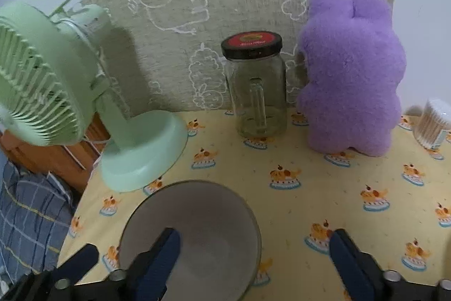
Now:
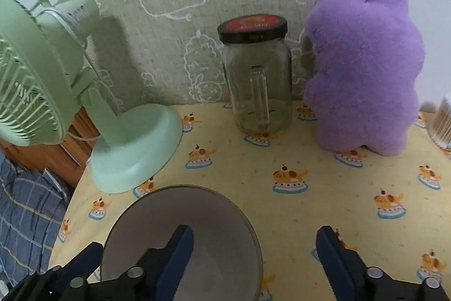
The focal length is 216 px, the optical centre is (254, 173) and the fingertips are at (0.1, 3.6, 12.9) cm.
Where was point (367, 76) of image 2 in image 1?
[352, 86]
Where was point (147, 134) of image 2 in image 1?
[155, 138]
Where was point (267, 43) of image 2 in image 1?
[264, 59]
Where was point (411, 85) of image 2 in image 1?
[393, 92]
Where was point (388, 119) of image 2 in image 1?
[373, 123]
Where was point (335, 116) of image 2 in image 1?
[324, 121]
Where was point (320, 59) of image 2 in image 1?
[310, 71]
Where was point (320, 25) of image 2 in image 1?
[311, 41]
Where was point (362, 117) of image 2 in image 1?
[348, 122]
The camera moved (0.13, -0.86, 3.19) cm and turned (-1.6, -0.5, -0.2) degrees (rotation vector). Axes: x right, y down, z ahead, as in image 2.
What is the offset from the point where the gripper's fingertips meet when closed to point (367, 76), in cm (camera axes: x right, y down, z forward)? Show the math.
Same point in image 1: (352, 86)
Lens distortion: too large to triangulate
Depth by eye ≈ 17.1 cm
Right of the camera ≈ 10.9 cm
Down from the camera ≈ -9.3 cm
Offset = (right, down, depth) - fingertips = (10.9, -9.3, 17.1) - (0.1, 3.6, 12.9) = (10.8, -12.9, 4.2) cm
Between the fingers? no
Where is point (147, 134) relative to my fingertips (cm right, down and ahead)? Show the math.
Same point in image 1: (155, 138)
Lens distortion: too large to triangulate
Depth by eye ≈ 27.9 cm
Right of the camera ≈ -15.3 cm
Down from the camera ≈ -5.5 cm
Offset = (right, down, depth) - fingertips = (-15.3, -5.5, 27.9) - (0.1, 3.6, 12.9) = (-15.4, -9.1, 15.0) cm
Between the fingers? no
